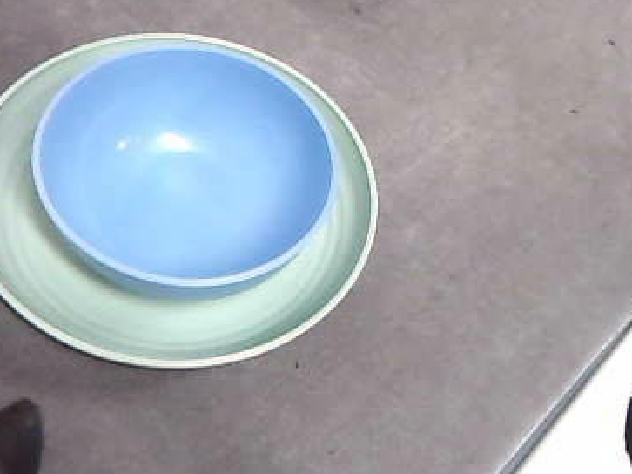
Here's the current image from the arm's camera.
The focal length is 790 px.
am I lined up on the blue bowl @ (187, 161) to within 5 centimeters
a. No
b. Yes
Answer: a
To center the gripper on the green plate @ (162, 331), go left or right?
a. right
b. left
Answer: b
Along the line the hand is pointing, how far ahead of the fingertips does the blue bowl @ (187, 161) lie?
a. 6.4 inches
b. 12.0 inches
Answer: b
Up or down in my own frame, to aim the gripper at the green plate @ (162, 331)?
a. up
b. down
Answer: b
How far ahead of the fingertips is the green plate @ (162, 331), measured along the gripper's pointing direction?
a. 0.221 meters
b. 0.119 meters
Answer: a
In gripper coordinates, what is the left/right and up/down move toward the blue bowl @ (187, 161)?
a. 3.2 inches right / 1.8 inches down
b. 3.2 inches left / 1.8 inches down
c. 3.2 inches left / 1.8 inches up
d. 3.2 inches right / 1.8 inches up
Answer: b
